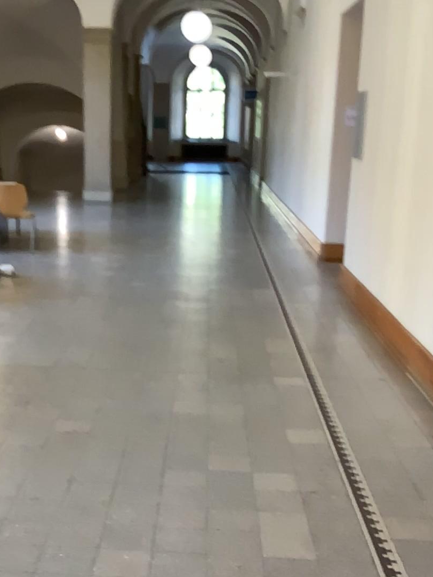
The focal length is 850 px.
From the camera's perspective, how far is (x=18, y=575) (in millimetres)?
2832

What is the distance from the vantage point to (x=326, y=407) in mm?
4718

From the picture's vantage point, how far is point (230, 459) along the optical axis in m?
3.97

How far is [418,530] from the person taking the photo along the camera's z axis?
131 inches

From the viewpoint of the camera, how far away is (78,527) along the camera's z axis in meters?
3.22

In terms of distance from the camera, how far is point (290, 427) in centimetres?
441

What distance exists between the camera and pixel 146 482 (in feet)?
12.0

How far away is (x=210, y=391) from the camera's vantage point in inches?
194

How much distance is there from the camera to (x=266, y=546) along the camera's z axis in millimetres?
3140
